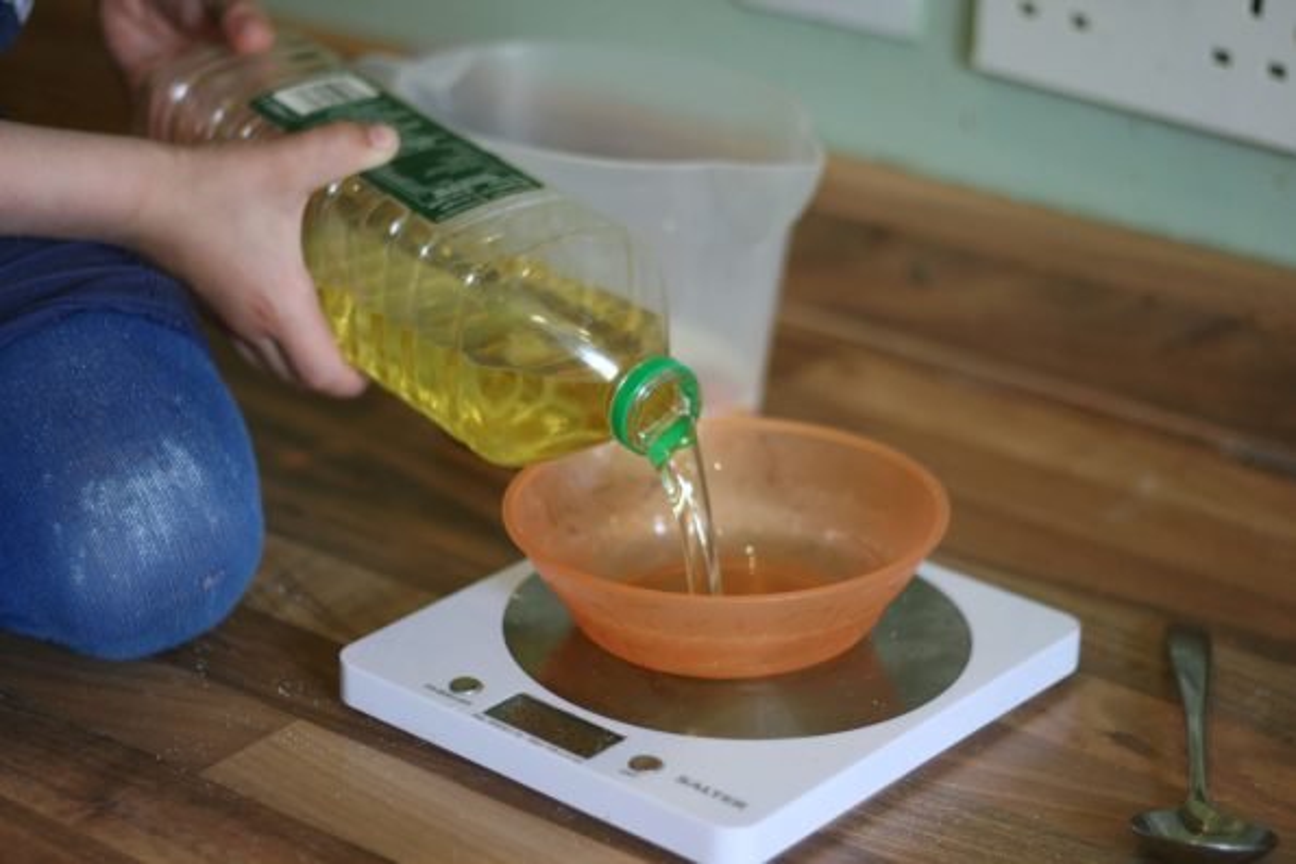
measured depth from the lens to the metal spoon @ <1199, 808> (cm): 106.4
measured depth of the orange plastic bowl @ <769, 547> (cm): 117.8
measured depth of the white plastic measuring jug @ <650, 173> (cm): 125.3
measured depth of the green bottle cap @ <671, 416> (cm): 111.1
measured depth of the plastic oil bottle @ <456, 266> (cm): 116.5
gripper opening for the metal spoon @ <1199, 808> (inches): 1.7
